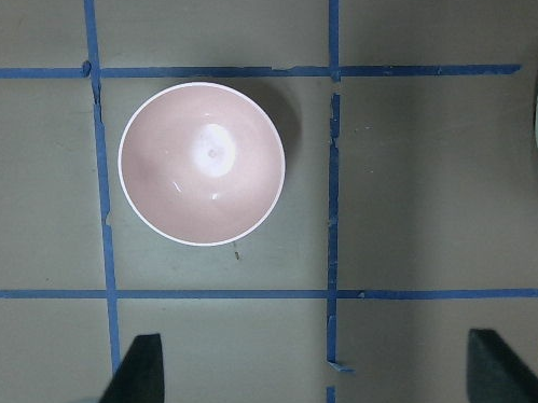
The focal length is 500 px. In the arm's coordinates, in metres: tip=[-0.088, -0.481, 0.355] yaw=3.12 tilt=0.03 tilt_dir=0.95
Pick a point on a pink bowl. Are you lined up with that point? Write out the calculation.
Pink bowl: pixel (201, 151)
Going straight down, the gripper lands at: (293, 173)
Gap right in the image ≈ -0.094 m
Gap up in the image ≈ 0.027 m
Image right, in the arm's axes = (cos(yaw), sin(yaw)) = (cos(3.12), sin(3.12)) = (-1.000, 0.022)
Image up, in the arm's axes = (-sin(yaw), cos(yaw)) = (-0.022, -1.000)
Move = gap right × image right + gap up × image up = -0.094 × (-1.000, 0.022) + 0.027 × (-0.022, -1.000) = (0.093, -0.029) m
New position = tip + move = (-0.088, -0.481) + (0.093, -0.029) = (0.005, -0.510) m
Distance to move = √(0.093² + (-0.029)²) = 0.097 m
Lined up (within 0.02 m)? 0.097 ≥ 0.02, so no
